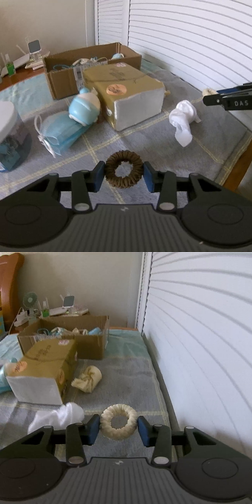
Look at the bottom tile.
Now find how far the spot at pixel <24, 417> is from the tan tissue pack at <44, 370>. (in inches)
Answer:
3.4 in.
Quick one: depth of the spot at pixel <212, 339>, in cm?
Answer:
14.1 cm.
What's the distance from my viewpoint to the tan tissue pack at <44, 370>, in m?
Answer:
0.192 m.
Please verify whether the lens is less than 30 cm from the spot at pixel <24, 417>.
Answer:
Yep.
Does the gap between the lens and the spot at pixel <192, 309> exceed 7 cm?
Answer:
Yep.
